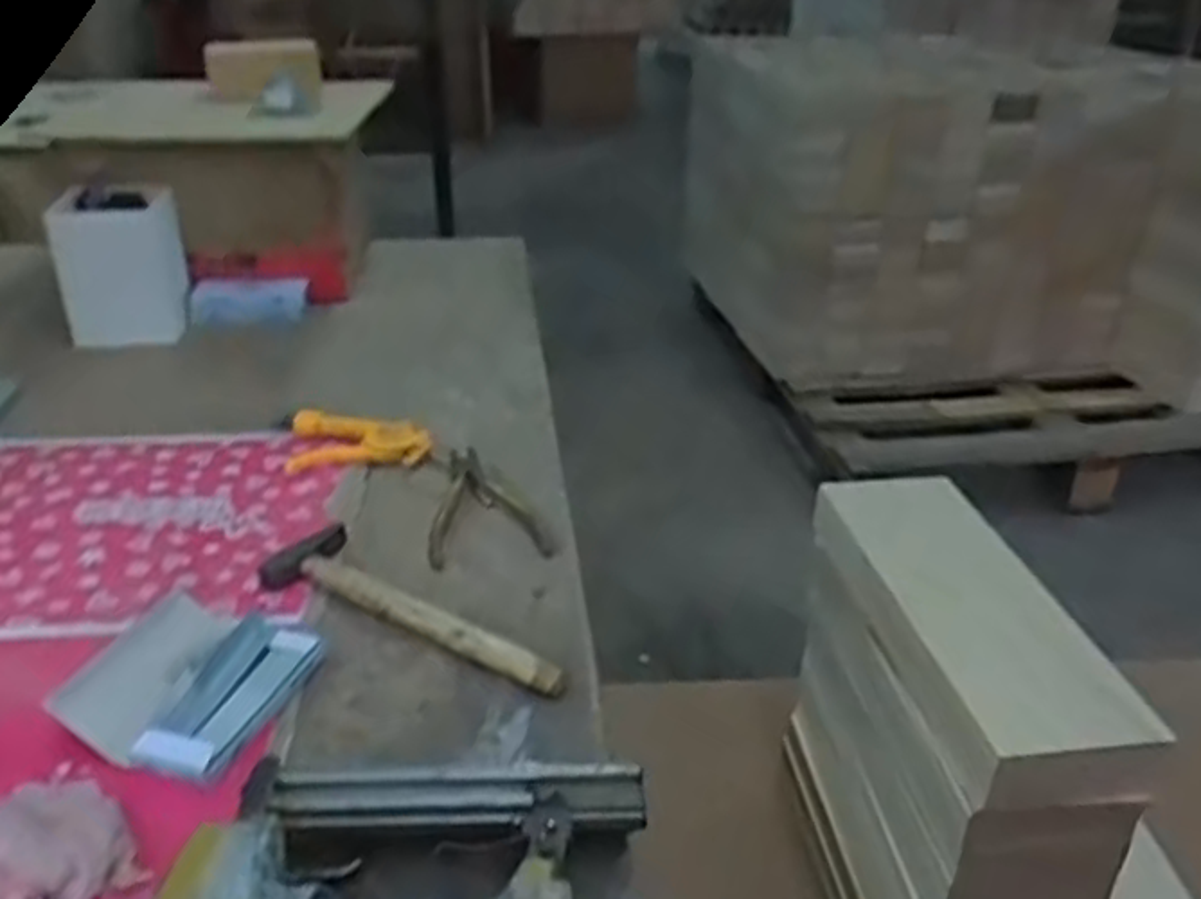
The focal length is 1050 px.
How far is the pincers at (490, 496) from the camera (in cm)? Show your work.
Edges: (427, 543), (556, 543)
Real size across the view ≈ 10.5 cm
Size in the image = 556 - 427 = 129 px
Distance from the camera = focal length × real size / size in the image = 1050 × 10.5 / 129 = 85.5 cm
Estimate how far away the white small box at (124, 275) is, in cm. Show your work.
Edges: (115, 185), (115, 348)
Real size across the view ≈ 17.9 cm
Size in the image = 348 - 185 = 163 px
Distance from the camera = focal length × real size / size in the image = 1050 × 17.9 / 163 = 115.3 cm
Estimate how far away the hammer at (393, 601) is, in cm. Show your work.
Edges: (264, 560), (564, 674)
Real size across the view ≈ 22.2 cm
Size in the image = √((564 - 264)² + (674 - 560)²) = 321 px
Distance from the camera = focal length × real size / size in the image = 1050 × 22.2 / 321 = 72.6 cm
